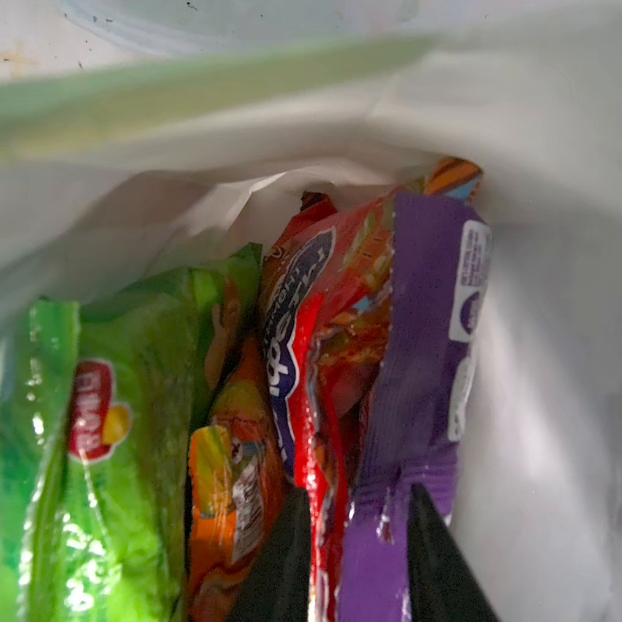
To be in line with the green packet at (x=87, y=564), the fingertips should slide 5.7 centimetres to the left.
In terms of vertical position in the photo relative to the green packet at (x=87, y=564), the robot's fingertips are further up.
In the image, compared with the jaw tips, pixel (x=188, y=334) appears higher.
